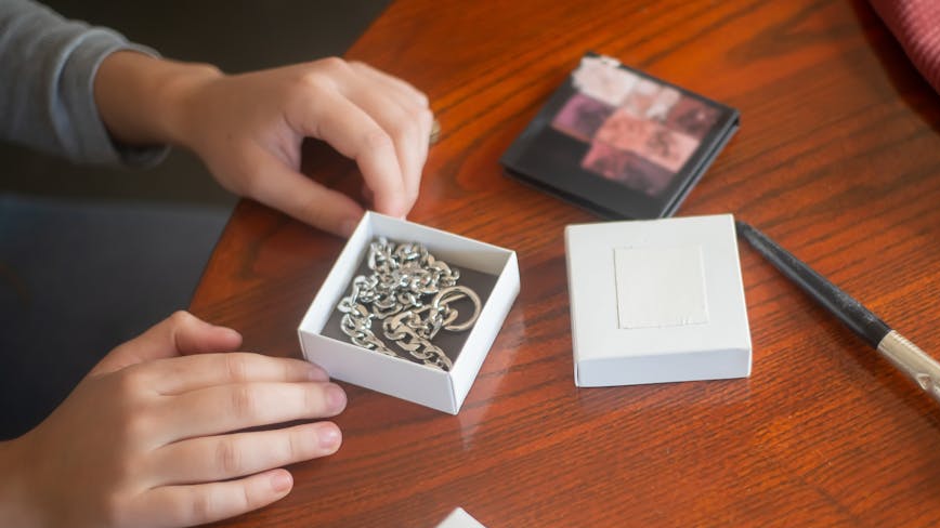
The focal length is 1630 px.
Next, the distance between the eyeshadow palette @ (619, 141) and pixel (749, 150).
Roughly 66 mm
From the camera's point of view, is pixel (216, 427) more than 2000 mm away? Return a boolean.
False
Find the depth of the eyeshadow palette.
Roughly 832 mm
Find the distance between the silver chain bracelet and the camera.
Roughly 770 mm
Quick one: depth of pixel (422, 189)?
Roughly 829 mm
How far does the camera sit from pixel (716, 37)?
Roughly 880 mm
